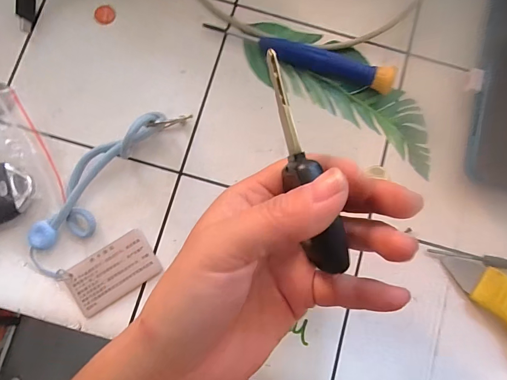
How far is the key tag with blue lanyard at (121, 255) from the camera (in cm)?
19.0
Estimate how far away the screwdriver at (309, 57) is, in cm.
21.2
